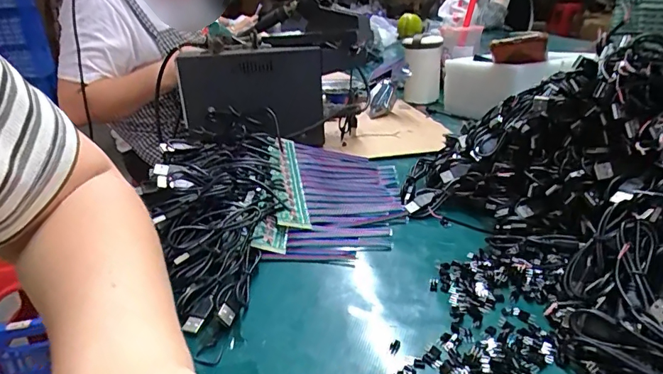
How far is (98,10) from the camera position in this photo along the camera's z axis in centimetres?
89.5

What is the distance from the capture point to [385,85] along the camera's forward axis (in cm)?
81.8

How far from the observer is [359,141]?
68.7cm

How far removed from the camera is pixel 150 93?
1025 mm

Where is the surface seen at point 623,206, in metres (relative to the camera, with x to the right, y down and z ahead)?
(0.222, 0.015, 0.346)

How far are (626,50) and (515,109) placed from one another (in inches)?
5.08

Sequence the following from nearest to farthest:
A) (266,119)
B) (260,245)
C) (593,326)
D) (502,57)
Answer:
(593,326) → (260,245) → (266,119) → (502,57)

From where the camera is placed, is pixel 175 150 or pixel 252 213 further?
pixel 175 150

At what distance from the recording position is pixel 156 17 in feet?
3.089

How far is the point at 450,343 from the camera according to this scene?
30.0 centimetres

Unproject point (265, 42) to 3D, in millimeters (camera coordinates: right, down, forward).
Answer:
(-87, -192, 607)

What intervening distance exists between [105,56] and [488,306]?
89.6cm

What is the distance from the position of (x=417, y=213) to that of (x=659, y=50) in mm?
248

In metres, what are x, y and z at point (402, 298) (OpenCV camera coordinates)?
(0.054, 0.085, 0.347)

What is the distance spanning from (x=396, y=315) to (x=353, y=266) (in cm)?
6.7

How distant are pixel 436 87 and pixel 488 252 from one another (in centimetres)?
59.1

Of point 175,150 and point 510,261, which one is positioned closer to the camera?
point 510,261

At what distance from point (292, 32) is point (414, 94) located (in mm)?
420

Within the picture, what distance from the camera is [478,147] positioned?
47.3 centimetres

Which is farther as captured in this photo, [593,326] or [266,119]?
[266,119]

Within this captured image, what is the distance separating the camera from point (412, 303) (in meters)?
0.341

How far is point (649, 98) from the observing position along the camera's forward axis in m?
0.371

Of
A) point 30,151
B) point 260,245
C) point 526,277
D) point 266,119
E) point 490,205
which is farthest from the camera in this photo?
point 266,119
